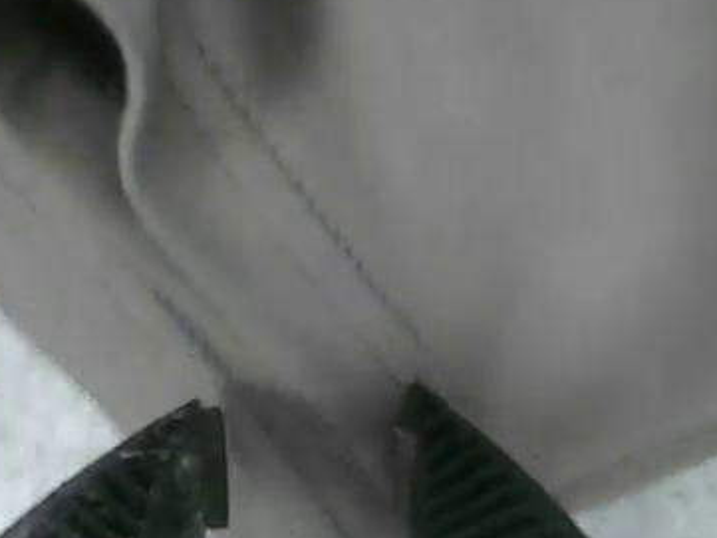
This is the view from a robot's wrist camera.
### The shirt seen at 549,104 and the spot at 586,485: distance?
roughly 59 mm

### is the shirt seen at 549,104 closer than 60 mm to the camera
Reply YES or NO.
NO

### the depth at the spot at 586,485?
roughly 135 mm

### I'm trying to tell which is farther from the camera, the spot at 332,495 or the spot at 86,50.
the spot at 332,495

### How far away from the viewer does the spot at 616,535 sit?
roughly 140 mm

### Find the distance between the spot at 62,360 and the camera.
roughly 126 mm

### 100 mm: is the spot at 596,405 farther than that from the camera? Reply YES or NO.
YES

